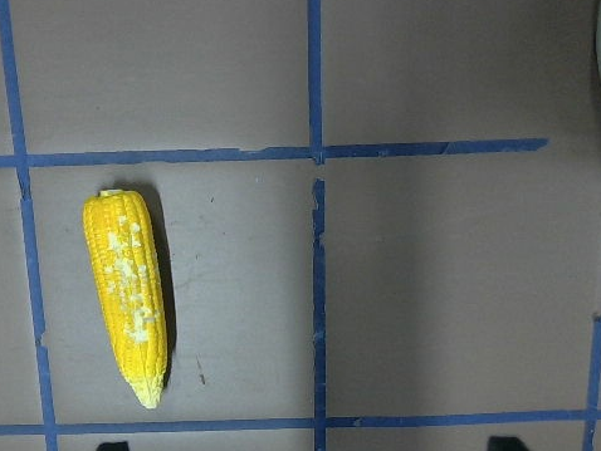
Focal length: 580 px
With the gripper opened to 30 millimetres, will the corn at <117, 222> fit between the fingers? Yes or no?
No

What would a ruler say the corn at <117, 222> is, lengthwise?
186 millimetres

